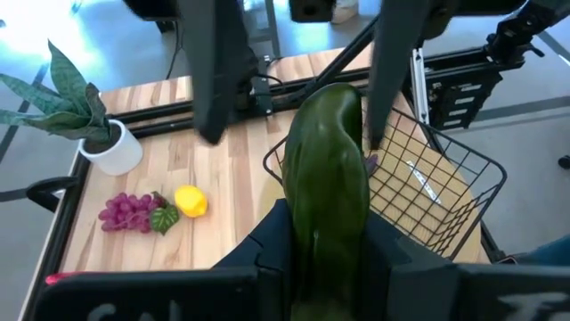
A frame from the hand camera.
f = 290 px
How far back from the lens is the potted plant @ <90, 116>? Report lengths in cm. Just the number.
50.8
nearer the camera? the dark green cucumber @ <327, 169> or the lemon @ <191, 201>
dark green cucumber
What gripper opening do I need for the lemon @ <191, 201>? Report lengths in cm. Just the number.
5.8
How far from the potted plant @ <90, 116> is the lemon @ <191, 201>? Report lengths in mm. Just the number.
235
